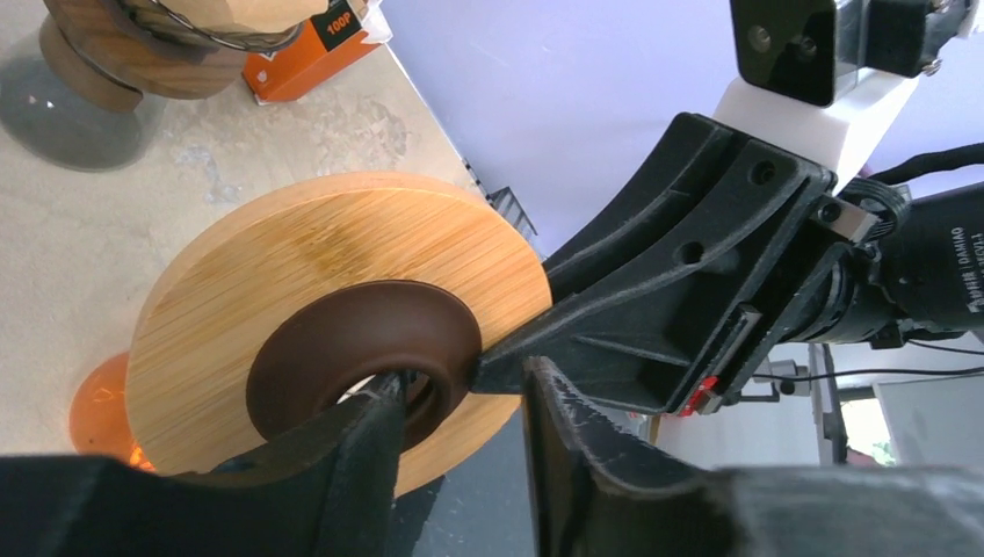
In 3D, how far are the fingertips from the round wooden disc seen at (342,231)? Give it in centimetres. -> 5.6cm
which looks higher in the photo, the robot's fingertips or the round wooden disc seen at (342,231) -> the round wooden disc seen at (342,231)
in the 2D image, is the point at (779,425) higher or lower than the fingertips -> lower
